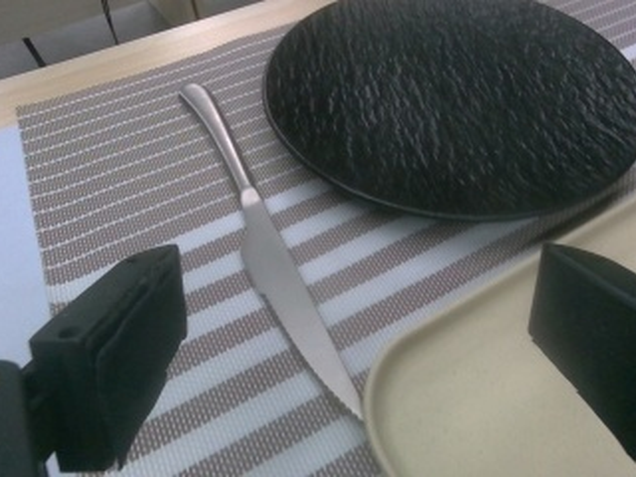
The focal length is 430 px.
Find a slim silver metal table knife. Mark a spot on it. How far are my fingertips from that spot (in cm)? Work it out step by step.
Where the fingertips would meet: pixel (353, 267), depth ≈ 11.4 cm
Slim silver metal table knife: pixel (267, 243), depth ≈ 20.6 cm
Ahead = object depth − fingertip depth = 20.6 − 11.4 = 9.2 cm
Right of the fingertips ≈ -3.3 cm
Down from the fingertips ≈ -0.5 cm
Distance = √(ahead² + right² + down²) = √(9.2² + (-3.3)² + (-0.5)²) = 9.8 cm
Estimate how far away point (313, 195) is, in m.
0.225
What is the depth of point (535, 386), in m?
0.164
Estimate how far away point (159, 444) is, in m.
0.159
